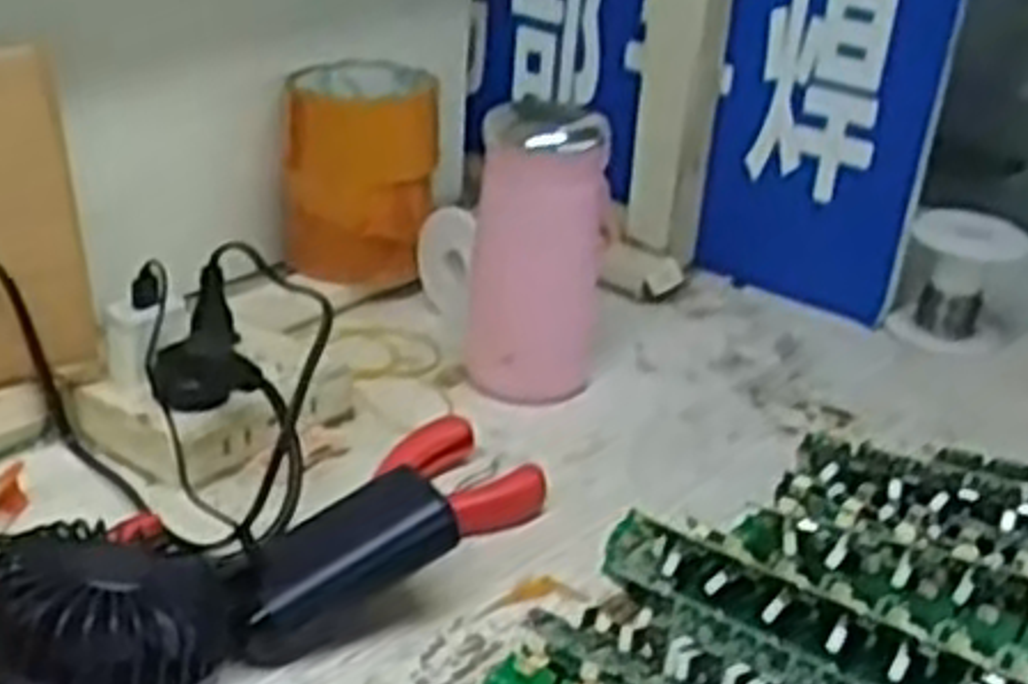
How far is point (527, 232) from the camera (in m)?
0.709
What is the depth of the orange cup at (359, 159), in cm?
83.1
